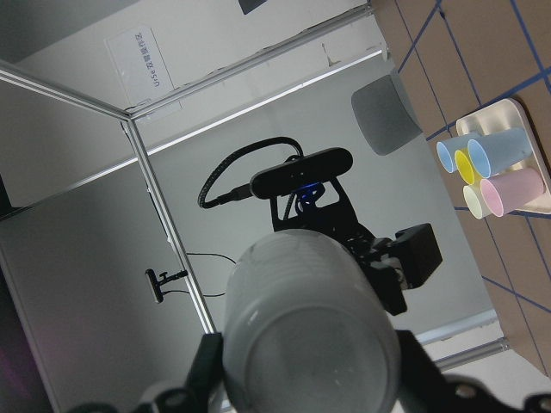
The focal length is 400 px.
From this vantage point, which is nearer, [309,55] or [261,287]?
[261,287]

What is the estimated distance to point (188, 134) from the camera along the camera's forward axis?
8.903ft

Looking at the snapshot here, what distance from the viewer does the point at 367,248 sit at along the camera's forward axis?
25.5 centimetres

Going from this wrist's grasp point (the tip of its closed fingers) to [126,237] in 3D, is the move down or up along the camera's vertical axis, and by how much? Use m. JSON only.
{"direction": "down", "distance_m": 0.153}

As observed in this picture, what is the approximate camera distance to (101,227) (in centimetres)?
278.2

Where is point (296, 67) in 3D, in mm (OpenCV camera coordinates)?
(125, -906, 2608)

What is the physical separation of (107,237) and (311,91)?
1.708 m

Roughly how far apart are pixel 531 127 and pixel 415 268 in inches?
23.47

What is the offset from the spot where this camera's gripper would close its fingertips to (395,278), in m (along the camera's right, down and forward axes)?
(0.047, -0.022, 0.039)

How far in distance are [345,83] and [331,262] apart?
2.574m

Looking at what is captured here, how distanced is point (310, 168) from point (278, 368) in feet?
0.700

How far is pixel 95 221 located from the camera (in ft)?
9.137

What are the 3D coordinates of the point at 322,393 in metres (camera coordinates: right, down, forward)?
(0.015, 0.062, 0.133)

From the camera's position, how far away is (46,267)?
2.848m

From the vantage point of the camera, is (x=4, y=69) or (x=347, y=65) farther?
(x=347, y=65)

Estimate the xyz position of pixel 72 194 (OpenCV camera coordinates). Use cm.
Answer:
(-143.2, -8.8, 280.1)

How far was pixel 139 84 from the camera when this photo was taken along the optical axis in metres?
2.761

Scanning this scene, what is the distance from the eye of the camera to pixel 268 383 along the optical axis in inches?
5.20

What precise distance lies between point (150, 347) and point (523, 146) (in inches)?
105.27

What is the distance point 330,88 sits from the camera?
2.575m

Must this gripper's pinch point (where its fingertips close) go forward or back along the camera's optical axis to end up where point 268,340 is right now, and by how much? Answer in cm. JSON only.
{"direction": "back", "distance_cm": 3.2}

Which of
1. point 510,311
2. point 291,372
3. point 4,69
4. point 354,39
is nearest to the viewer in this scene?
point 291,372

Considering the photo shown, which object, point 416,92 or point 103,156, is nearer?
point 416,92

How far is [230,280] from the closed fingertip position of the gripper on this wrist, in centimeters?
4.6

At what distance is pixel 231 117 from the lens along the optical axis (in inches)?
104.79

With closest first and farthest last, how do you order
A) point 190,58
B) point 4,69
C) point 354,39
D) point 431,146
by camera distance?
1. point 4,69
2. point 431,146
3. point 354,39
4. point 190,58

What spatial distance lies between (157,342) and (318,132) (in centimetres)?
179.1
